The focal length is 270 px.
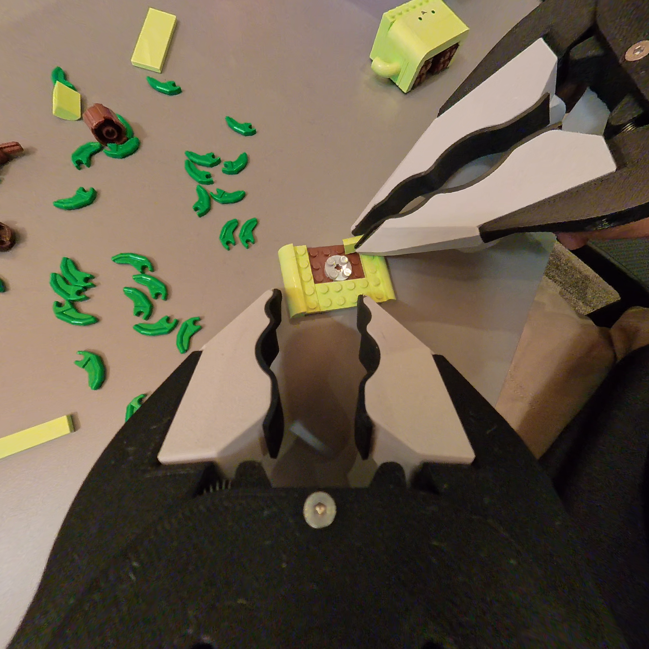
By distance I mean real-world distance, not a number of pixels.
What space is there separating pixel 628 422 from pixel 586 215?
136mm

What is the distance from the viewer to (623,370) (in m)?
0.173

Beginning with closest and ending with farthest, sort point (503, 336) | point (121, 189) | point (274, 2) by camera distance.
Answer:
point (121, 189) → point (503, 336) → point (274, 2)

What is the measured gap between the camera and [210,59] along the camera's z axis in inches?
7.18

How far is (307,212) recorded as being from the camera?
17.1cm

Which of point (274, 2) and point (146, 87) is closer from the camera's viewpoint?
point (146, 87)

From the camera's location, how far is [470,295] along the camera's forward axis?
181 mm

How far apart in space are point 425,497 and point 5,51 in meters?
0.291

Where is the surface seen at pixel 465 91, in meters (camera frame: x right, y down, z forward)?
(0.062, -0.102, 0.119)

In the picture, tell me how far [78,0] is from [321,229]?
21.1 cm

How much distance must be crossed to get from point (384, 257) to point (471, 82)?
0.087m

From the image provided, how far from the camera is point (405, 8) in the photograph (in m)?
0.193

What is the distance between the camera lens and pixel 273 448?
73 millimetres

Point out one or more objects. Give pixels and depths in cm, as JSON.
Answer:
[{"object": "lime block build", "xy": [417, 38], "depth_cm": 18.9}, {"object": "small lime plate assembly", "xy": [337, 295], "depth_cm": 15.5}]

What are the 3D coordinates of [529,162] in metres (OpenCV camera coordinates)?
(0.077, -0.061, 0.102)

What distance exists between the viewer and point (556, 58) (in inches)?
3.96

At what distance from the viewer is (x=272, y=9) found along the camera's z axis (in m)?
0.205
